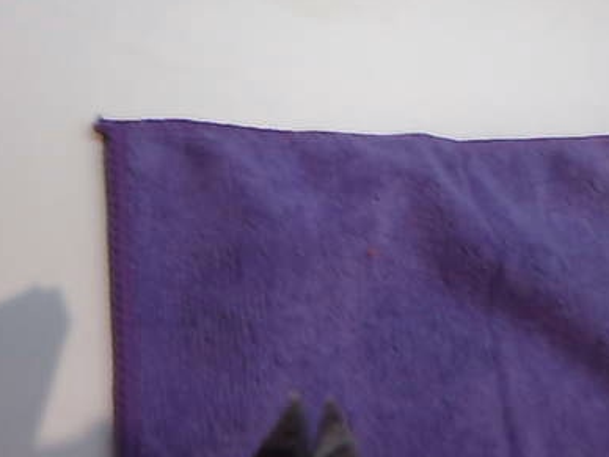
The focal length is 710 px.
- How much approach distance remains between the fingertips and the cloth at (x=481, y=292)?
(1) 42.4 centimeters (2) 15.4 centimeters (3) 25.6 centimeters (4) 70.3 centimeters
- (2) 15.4 centimeters
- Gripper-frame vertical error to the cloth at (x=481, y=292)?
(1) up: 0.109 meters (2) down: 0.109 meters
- (2) down: 0.109 meters
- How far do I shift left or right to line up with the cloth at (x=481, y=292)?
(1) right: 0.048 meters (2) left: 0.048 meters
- (1) right: 0.048 meters
